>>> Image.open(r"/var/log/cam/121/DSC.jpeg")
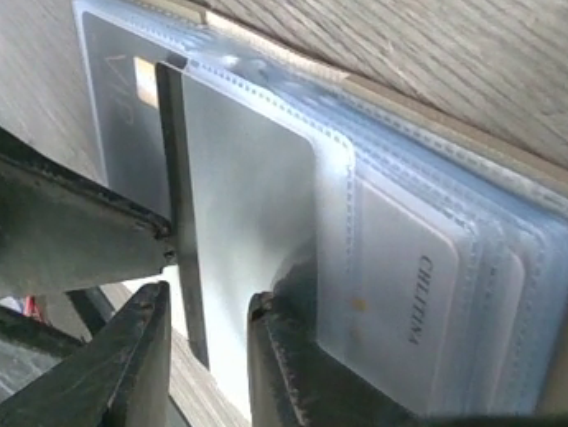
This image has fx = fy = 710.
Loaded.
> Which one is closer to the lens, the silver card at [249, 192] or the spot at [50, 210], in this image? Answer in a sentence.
Of the spot at [50, 210] and the silver card at [249, 192], the one nearer the lens is the silver card at [249, 192].
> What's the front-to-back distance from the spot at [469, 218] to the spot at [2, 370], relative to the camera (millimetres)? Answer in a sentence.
Behind the spot at [469, 218], at a greater camera distance, sits the spot at [2, 370], by 39 millimeters.
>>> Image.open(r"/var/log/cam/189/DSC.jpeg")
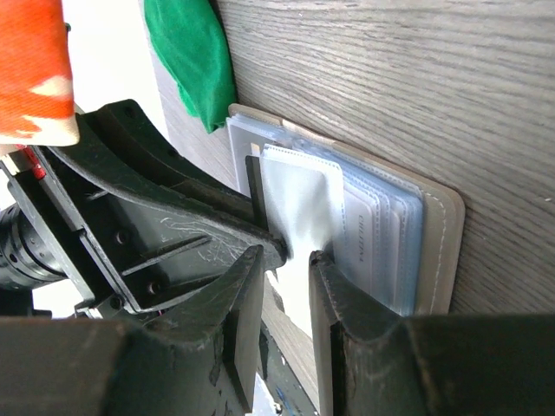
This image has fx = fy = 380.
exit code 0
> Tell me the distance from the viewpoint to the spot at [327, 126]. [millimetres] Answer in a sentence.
From the look of it, the spot at [327, 126] is 143 millimeters from the camera.
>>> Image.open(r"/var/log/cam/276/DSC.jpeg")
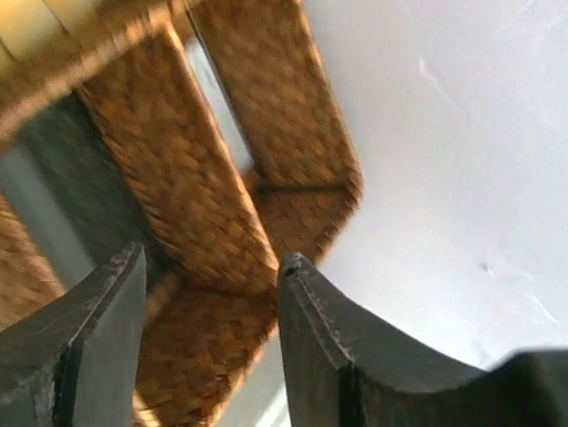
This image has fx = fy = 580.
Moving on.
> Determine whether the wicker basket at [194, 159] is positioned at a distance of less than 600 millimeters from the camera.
Yep.
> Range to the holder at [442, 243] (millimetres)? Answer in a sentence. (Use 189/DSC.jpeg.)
In camera coordinates, the holder at [442, 243] has a depth of 102 millimeters.
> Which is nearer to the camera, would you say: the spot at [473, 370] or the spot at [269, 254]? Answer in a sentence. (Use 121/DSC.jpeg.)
Of the spot at [473, 370] and the spot at [269, 254], the camera is closer to the spot at [473, 370].
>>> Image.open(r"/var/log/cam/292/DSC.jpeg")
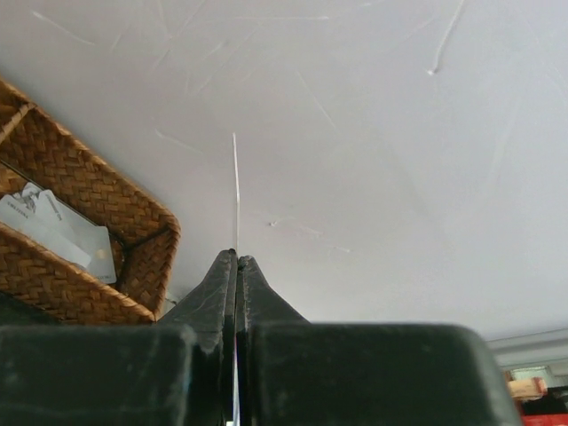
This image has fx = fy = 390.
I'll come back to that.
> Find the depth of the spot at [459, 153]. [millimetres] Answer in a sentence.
Seen from the camera, the spot at [459, 153] lies at a depth of 298 millimeters.
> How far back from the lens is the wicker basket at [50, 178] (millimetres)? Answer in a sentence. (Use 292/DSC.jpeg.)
The estimated depth of the wicker basket at [50, 178] from the camera is 301 millimeters.
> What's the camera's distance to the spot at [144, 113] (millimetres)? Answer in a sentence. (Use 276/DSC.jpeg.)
The z-distance from the camera to the spot at [144, 113] is 254 millimeters.
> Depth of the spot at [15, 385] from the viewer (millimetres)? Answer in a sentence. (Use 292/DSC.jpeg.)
The range from the camera to the spot at [15, 385] is 29 millimeters.
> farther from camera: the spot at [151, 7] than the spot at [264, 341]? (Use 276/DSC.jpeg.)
Nope.
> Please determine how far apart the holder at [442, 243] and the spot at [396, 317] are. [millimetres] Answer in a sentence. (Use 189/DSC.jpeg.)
The distance from the holder at [442, 243] to the spot at [396, 317] is 33 millimeters.
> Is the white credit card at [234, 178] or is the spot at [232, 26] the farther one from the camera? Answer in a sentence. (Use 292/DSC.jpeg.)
Of the white credit card at [234, 178] and the spot at [232, 26], the one sitting further away is the white credit card at [234, 178].
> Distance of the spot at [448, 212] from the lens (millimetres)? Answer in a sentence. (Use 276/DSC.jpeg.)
The spot at [448, 212] has a depth from the camera of 352 millimeters.
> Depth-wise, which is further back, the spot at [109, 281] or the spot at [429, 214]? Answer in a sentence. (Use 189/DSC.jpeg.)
Between the spot at [109, 281] and the spot at [429, 214], the more distant from the lens is the spot at [109, 281].
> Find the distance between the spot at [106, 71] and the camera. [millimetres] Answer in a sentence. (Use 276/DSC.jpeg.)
The range from the camera to the spot at [106, 71] is 250 millimeters.
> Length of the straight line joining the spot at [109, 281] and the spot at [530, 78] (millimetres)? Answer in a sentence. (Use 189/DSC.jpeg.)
Taking depth into account, the spot at [109, 281] and the spot at [530, 78] are 185 millimeters apart.
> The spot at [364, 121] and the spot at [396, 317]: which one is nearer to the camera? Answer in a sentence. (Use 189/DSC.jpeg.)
Between the spot at [364, 121] and the spot at [396, 317], the one closer to the camera is the spot at [396, 317].
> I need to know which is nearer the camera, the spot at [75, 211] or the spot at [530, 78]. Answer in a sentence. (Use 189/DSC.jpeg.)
Between the spot at [75, 211] and the spot at [530, 78], the one that comes first in depth is the spot at [530, 78].
